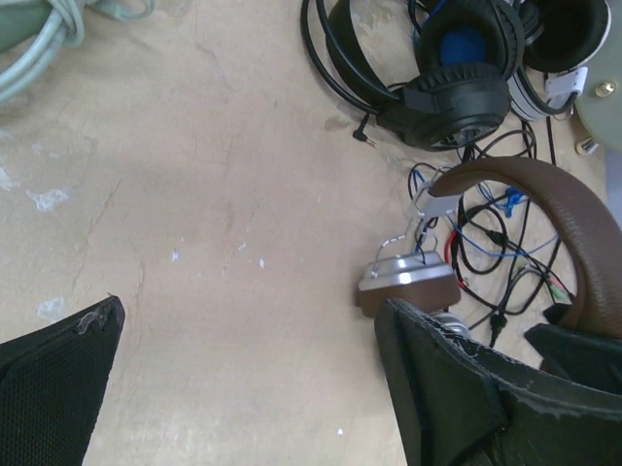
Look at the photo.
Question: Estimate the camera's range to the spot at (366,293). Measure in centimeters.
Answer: 36.8 cm

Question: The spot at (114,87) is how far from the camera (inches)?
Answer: 11.0 in

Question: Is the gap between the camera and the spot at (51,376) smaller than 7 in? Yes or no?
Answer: Yes

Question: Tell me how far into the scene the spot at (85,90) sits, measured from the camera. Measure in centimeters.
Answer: 26.8 cm

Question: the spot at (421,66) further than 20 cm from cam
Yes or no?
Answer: Yes

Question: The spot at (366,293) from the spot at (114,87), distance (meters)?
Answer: 0.256 m

